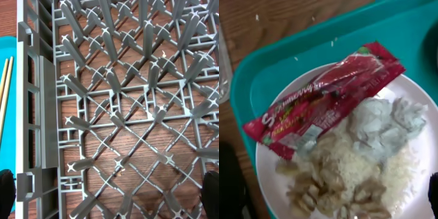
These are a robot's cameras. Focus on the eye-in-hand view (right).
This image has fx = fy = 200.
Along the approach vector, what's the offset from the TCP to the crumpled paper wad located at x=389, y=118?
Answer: about 3.1 in
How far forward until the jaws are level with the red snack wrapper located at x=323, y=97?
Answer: about 3.1 in
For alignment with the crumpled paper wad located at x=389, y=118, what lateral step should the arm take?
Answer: 1.8 in right
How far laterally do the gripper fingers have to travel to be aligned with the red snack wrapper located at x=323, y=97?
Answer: 0.4 in left
